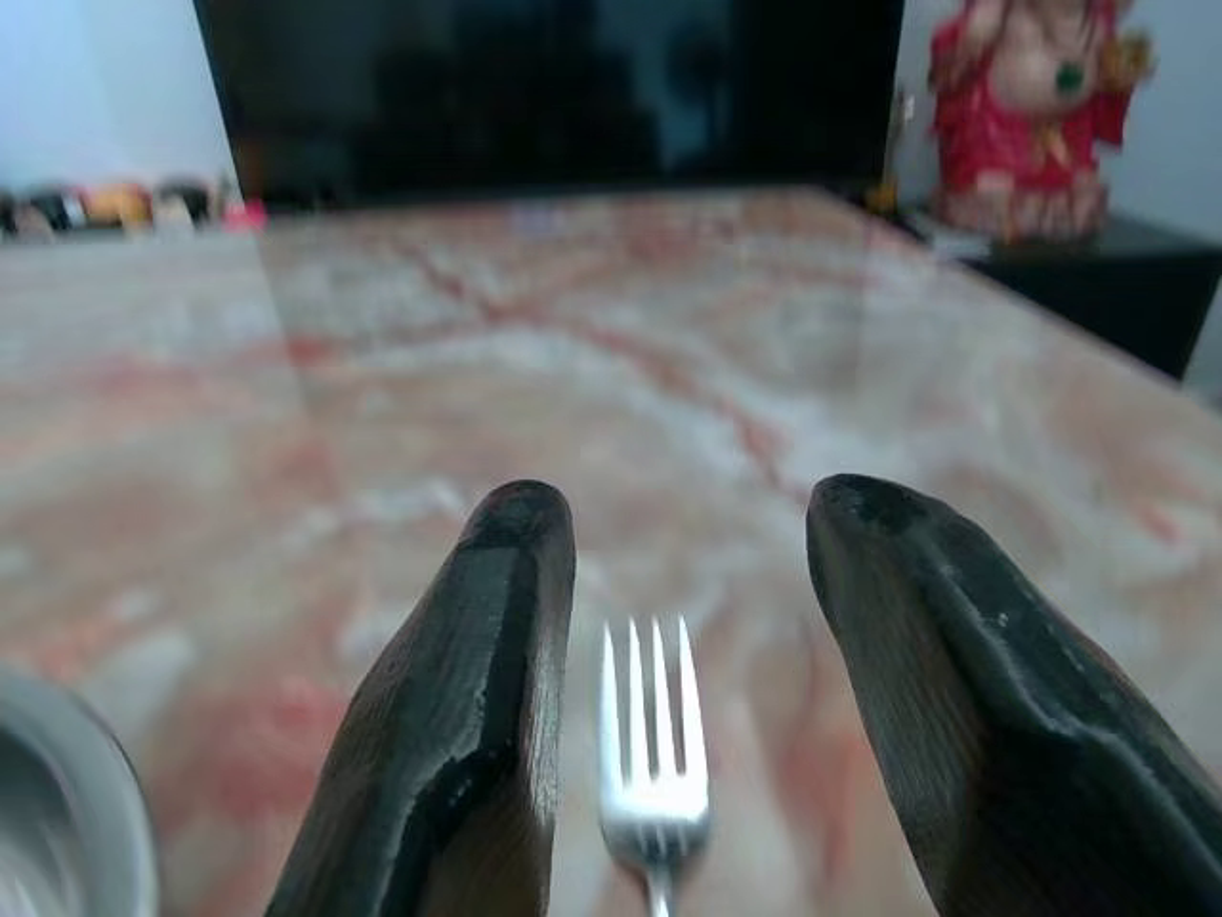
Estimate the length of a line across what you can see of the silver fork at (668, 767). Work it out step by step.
True size ≈ 2.3 cm
Edges: (600, 767), (707, 767)
Apparent size = 707 − 600 = 107 px
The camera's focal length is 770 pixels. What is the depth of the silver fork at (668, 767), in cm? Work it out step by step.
Depth = focal length × true size ÷ apparent size = 770 × 2.3 ÷ 107 = 16.6 cm
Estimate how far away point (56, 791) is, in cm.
12.0
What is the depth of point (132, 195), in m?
1.278
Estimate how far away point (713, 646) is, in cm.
19.5
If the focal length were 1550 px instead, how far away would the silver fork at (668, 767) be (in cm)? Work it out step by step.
Depth = focal length × true size ÷ apparent size = 1550 × 2.3 ÷ 107 = 33.3 cm
